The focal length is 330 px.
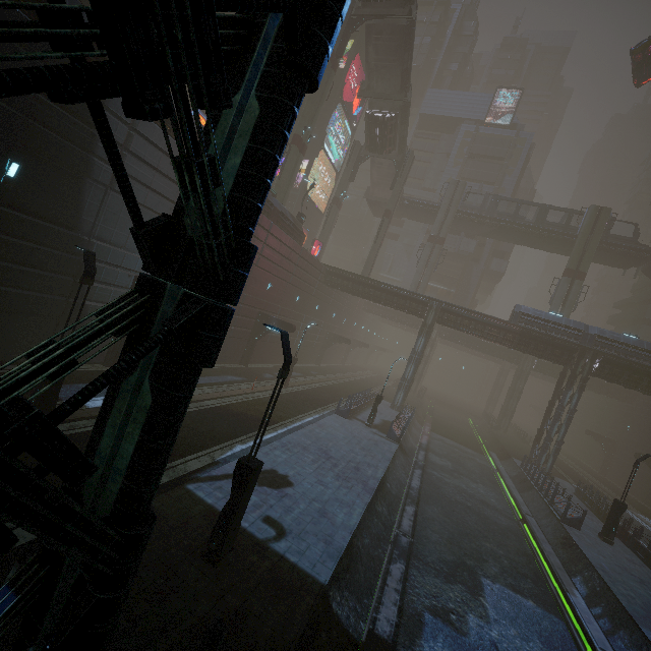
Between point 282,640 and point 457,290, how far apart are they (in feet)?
183

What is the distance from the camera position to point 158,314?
327cm

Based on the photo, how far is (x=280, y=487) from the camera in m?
11.8

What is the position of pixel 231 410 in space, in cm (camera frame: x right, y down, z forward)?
(-499, 450, 1725)

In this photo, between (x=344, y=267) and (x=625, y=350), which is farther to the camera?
(x=344, y=267)

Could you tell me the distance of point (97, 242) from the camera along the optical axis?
14539mm

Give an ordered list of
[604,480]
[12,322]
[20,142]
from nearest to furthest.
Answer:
[20,142], [12,322], [604,480]

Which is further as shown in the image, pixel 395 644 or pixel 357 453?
pixel 357 453

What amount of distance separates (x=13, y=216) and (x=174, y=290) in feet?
43.6

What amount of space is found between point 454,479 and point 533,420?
7017 centimetres

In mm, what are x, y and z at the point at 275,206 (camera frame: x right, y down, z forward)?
(-4012, -9443, 25938)

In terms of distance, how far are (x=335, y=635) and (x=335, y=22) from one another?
37.5 feet

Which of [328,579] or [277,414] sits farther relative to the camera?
[277,414]

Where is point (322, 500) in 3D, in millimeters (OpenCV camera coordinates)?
(-94, 6452, 11969)

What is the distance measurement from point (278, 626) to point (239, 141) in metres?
8.76

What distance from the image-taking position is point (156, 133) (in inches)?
598

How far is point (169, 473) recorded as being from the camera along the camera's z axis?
10242mm

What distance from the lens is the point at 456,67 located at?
248 feet

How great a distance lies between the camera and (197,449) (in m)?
12.3

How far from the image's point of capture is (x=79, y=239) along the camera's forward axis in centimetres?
1388

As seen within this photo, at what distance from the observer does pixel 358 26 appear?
105 ft

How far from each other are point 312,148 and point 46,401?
45621 mm

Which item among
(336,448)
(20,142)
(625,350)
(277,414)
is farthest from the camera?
(625,350)
